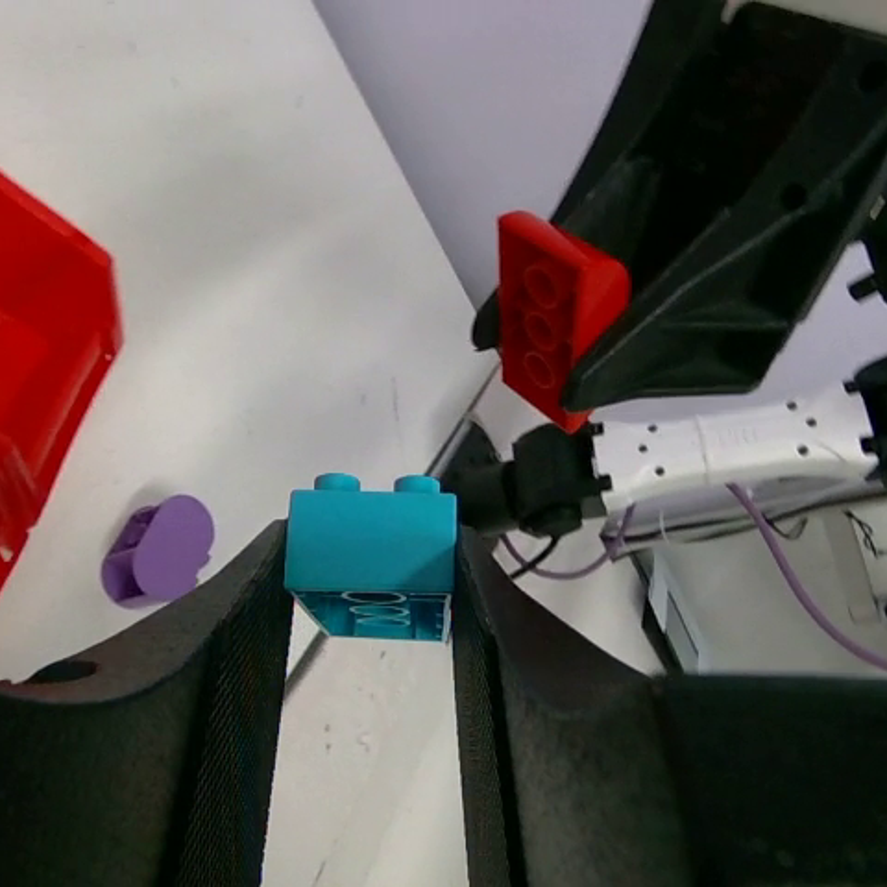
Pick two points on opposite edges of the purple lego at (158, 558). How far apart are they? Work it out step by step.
Actual span ≈ 6.5 cm
Edge pixels: (129, 605), (194, 500)
Apparent span = sqrt((194 - 129)^2 + (605 - 500)^2) = 123 px
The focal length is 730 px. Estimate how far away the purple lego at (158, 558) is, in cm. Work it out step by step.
Distance from the camera = focal length * actual span / apparent span = 730 * 6.5 / 123 = 38.6 cm
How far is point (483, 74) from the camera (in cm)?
71.8
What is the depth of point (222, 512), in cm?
46.1
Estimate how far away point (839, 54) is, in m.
0.19
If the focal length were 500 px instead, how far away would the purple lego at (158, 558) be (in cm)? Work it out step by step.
Distance from the camera = focal length * actual span / apparent span = 500 * 6.5 / 123 = 26.4 cm
